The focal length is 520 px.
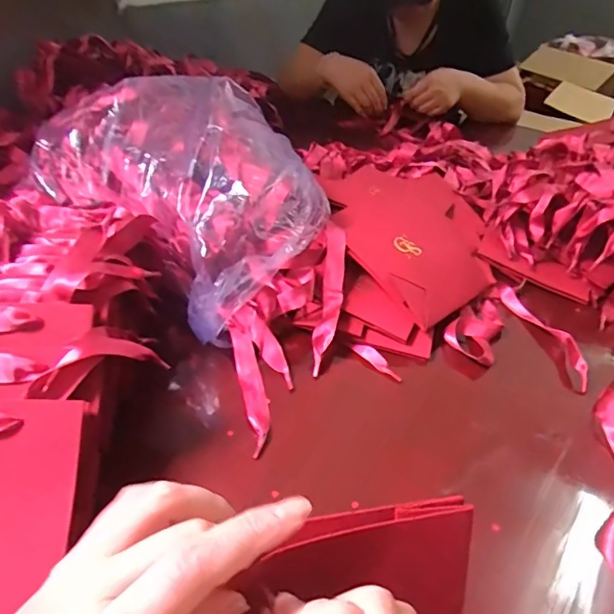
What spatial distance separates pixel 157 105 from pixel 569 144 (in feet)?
1.772

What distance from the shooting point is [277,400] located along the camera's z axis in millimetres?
467

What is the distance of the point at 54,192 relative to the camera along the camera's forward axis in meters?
0.628

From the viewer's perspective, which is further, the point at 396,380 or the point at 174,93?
the point at 174,93

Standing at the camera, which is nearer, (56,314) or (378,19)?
(56,314)

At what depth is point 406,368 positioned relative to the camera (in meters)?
0.522

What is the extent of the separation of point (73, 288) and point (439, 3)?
1.114 meters

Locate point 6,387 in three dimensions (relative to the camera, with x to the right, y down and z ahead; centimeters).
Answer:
(-20.4, 5.4, 35.6)

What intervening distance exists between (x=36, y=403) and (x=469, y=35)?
1.211 m

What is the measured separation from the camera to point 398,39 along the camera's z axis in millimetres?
1211

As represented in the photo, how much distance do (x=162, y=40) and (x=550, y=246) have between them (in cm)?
90.3

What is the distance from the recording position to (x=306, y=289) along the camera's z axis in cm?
52.7

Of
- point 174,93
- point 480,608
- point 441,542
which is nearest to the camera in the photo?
point 441,542

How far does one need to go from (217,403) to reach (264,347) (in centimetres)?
8.0

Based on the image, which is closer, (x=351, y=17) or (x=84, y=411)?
(x=84, y=411)

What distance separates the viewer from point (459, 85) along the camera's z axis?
42.22 inches

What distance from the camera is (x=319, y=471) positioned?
0.400 m

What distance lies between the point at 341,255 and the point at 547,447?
0.264m

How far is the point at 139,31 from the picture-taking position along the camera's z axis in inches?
41.17

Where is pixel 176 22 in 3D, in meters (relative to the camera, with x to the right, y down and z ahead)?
(-0.278, -0.605, 1.115)

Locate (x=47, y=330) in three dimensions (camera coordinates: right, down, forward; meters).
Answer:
(-0.198, 0.018, 0.401)

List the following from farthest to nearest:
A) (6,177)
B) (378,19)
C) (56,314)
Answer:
(378,19) → (6,177) → (56,314)

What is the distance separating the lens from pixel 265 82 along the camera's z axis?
1.018m
